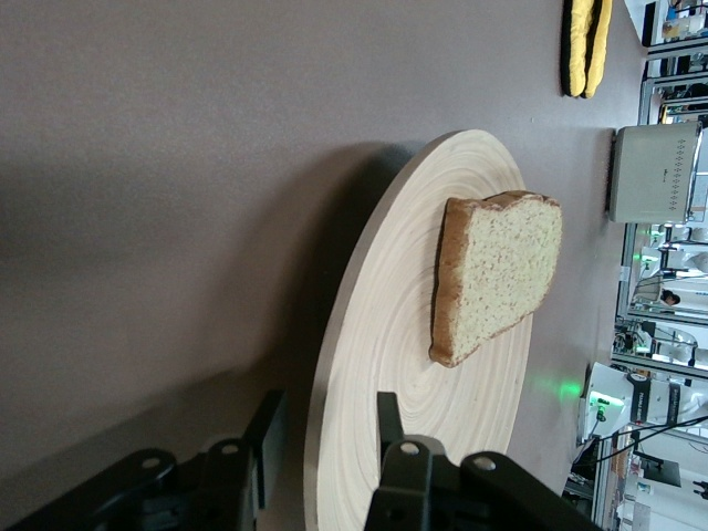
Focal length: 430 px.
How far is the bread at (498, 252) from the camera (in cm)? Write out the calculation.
True size ≈ 10.9 cm
Endpoints: (486, 340), (507, 191)
Size in the image = √((507 − 486)² + (340 − 191)²) = 150 px
Depth = focal length × true size ÷ size in the image = 430 × 10.9 ÷ 150 = 31.2 cm
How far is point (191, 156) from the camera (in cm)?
15.7
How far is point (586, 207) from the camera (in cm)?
87.8
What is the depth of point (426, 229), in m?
0.251
